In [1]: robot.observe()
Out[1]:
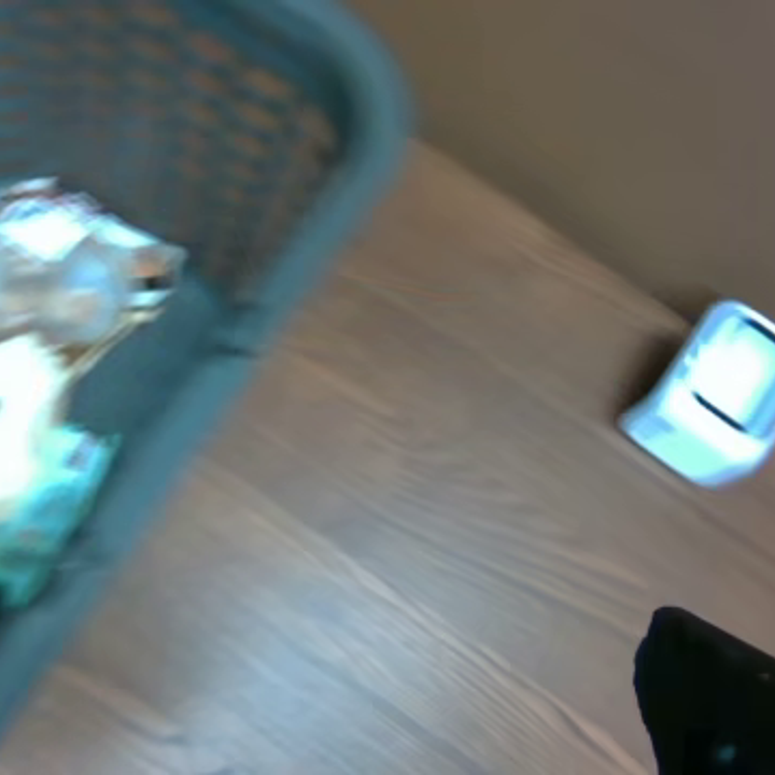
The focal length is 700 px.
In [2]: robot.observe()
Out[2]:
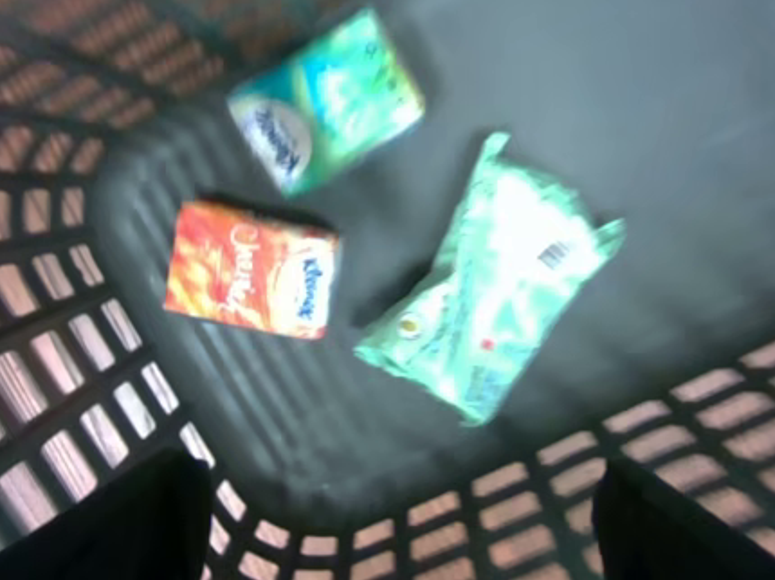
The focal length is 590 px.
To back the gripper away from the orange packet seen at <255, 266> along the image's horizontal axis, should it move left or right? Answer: right
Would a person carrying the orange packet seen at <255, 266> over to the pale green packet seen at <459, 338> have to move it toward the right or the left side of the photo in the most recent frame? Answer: right
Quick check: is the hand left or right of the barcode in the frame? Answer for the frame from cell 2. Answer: left
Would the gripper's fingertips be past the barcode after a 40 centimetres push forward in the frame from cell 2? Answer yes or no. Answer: yes
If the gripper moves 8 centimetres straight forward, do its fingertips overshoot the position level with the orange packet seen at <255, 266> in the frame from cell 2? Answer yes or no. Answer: no
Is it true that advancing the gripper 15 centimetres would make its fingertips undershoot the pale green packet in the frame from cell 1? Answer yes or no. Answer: yes
